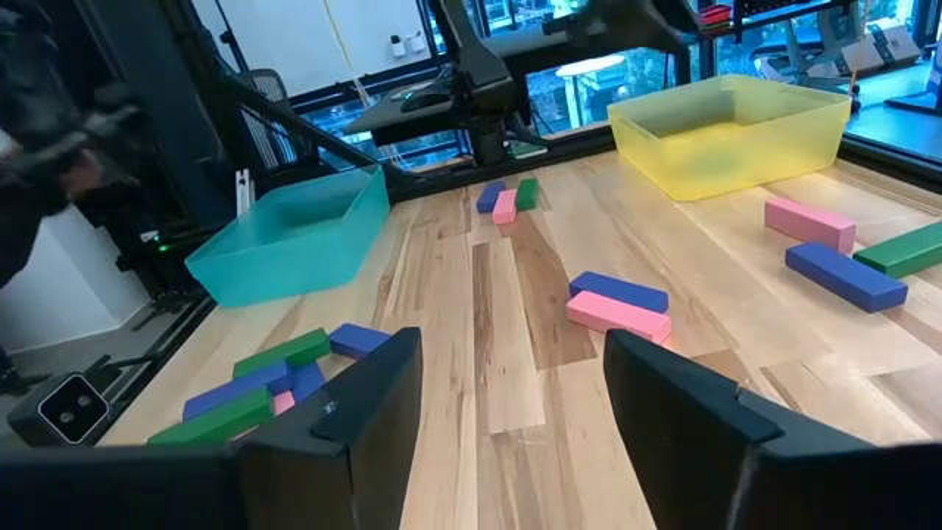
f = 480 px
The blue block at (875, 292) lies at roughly 30.0 cm from the camera.
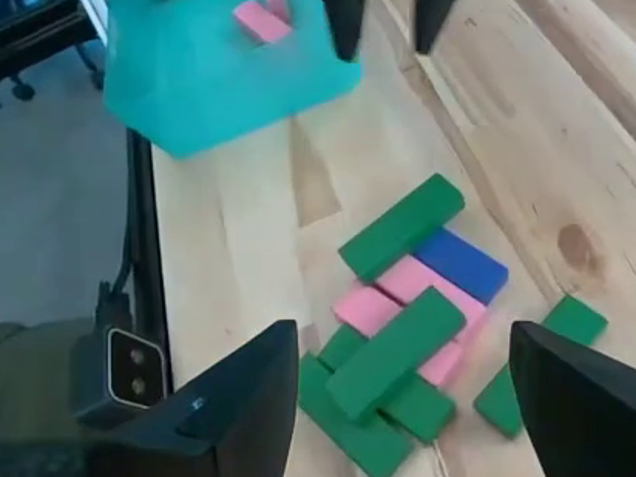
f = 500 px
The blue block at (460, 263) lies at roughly 27.4 cm from the camera.
